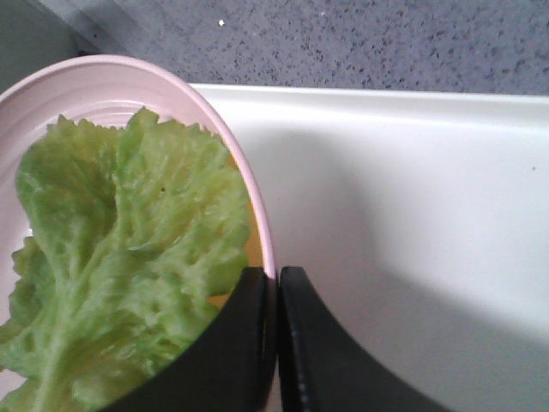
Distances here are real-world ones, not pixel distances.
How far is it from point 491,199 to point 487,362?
2.47 inches

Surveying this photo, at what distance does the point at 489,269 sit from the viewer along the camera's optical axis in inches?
6.38

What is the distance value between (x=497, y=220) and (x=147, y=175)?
13.5 centimetres

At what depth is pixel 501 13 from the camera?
21.5cm

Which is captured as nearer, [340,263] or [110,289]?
[110,289]

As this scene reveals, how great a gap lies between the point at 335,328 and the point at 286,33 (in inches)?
9.89

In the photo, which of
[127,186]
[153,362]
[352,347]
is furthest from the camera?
[127,186]

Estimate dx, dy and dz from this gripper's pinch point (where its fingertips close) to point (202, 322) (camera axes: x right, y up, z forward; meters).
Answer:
(-0.020, -0.008, 0.004)

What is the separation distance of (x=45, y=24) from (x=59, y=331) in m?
0.313

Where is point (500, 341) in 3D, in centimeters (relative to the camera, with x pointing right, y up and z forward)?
(8.0, -5.2, 15.0)

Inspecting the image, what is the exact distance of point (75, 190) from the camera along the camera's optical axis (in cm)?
16.2

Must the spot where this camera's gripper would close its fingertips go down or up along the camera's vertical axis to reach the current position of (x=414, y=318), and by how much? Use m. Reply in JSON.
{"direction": "down", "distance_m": 0.019}

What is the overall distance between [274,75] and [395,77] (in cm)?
8.6

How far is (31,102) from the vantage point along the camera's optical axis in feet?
0.606

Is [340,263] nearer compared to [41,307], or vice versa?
[41,307]

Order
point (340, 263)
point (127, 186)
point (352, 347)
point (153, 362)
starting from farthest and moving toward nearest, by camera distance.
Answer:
point (340, 263), point (127, 186), point (153, 362), point (352, 347)

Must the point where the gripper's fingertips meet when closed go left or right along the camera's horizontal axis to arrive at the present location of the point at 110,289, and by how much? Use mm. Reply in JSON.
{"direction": "left", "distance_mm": 52}

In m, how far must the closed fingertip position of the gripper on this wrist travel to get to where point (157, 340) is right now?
0.040

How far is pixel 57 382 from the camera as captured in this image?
0.135 meters

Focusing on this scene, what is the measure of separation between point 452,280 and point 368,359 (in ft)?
0.353

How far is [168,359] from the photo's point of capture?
0.129 meters

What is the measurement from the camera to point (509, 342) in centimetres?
14.8

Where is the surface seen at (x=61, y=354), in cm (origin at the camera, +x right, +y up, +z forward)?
(-6.7, -5.2, 13.7)

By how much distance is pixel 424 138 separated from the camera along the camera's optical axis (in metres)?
0.200

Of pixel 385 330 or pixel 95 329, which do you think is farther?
pixel 385 330

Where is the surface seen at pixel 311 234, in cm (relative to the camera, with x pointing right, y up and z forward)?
(2.0, -2.1, 21.1)

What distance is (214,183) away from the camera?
139mm
